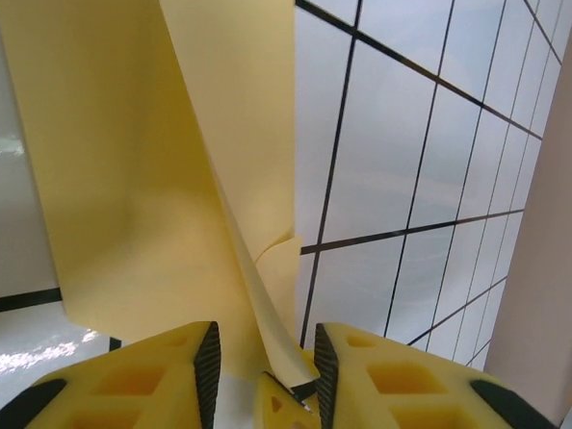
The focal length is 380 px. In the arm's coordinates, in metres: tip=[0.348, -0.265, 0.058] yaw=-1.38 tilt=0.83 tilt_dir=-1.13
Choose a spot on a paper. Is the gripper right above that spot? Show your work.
Paper: at (144, 102)
Spot straight below the gripper: (164, 279)
Offset right in the picture ≈ -0.001 m
Offset up in the picture ≈ 0.056 m
Picture right, in the arm's axes = (cos(yaw), sin(yaw)) = (cos(-1.38), sin(-1.38)) = (0.190, -0.982)
Picture up, in the arm's axes = (-sin(yaw), cos(yaw)) = (0.982, 0.190)
Move = offset right × picture right + offset up × picture up = -0.001 × (0.190, -0.982) + 0.056 × (0.982, 0.190) = (0.055, 0.012) m
New position = tip + move = (0.348, -0.265) + (0.055, 0.012) = (0.403, -0.253) m
Distance to move = √(0.055² + 0.012²) = 0.056 m
Lined up (within 0.02 m)? 0.056 ≥ 0.02, so no
